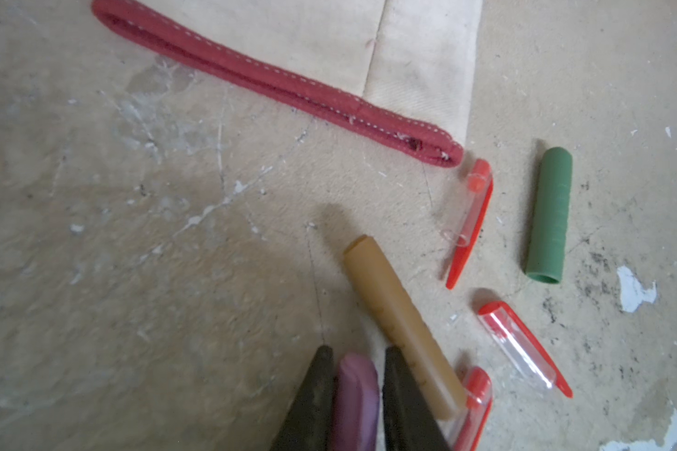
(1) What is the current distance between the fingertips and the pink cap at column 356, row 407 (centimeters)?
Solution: The gap is 1.4 centimeters.
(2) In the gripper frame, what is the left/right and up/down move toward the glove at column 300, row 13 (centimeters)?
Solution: Move the gripper 2.1 centimeters left and 9.1 centimeters up.
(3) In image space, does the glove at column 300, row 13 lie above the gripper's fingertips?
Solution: Yes.
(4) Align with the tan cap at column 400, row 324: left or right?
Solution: Hmm, right.
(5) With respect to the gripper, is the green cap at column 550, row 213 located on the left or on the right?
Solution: The green cap at column 550, row 213? right.
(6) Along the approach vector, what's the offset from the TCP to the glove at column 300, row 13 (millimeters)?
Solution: 65 millimeters in the pointing direction.
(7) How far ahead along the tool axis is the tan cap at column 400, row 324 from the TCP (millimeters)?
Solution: Looks like 5 millimeters.
